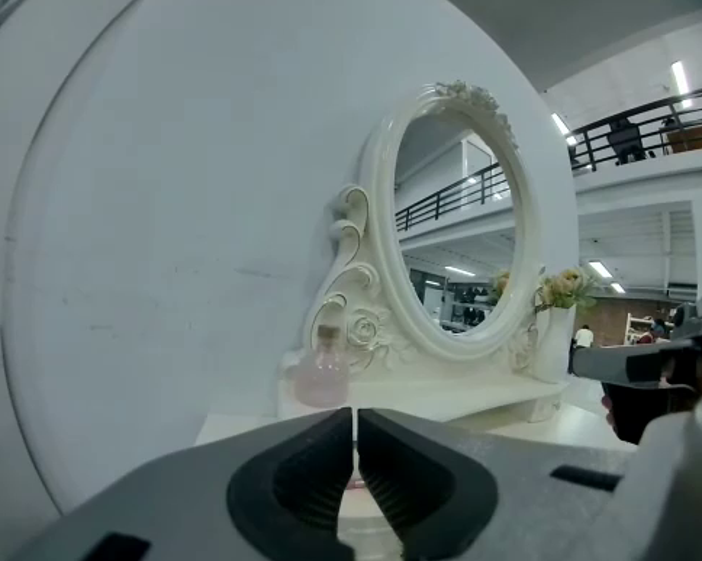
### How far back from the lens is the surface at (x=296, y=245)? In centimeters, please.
That's 36.2 centimeters.

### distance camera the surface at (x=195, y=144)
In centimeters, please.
I'd say 30.7 centimeters.

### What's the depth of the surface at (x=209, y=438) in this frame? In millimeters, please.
About 241 millimeters from the camera.

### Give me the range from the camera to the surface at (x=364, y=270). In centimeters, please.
34.9 centimeters from the camera.

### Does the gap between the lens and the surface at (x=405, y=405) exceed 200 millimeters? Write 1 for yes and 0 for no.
1

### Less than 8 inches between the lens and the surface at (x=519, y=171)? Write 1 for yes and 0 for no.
0

